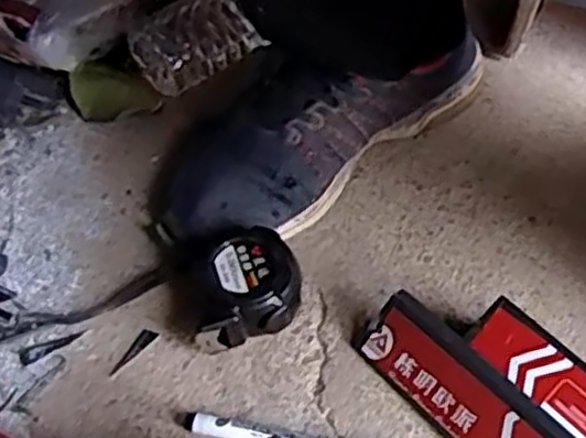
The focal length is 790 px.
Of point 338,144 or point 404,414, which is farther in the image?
point 338,144

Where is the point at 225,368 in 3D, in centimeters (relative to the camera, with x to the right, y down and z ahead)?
(-4.2, 9.3, 49.1)

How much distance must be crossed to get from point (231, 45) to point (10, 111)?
0.586 feet

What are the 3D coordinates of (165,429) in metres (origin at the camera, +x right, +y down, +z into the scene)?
(-0.075, 0.125, 0.467)

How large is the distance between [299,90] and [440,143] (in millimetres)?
136

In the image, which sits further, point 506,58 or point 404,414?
point 506,58

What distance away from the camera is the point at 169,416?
0.47 meters

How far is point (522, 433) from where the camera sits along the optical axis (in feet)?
1.41

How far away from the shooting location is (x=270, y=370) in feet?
1.60

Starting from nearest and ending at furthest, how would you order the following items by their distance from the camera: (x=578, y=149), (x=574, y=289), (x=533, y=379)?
(x=533, y=379) < (x=574, y=289) < (x=578, y=149)

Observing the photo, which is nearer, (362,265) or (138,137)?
(362,265)

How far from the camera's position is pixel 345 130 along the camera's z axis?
53.4 cm

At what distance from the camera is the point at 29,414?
1.562 ft

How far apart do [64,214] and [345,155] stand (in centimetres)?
20.3

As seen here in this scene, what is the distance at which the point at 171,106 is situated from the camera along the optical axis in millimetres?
633

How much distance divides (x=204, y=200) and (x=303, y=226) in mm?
73

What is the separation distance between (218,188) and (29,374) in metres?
0.17

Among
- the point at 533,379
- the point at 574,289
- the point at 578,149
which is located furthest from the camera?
the point at 578,149

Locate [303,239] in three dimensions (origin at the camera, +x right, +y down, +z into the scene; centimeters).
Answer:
(0.7, 1.4, 54.7)

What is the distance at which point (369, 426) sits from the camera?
0.47 m

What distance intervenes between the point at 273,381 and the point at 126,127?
0.24 meters

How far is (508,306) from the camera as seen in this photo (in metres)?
0.47

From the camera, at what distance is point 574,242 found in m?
0.54
